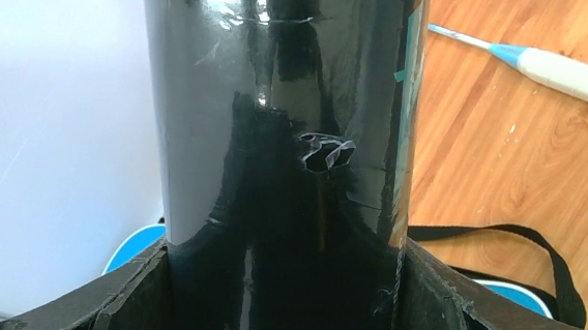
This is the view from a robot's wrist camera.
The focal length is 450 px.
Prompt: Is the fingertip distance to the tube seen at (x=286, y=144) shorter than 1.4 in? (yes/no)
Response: no

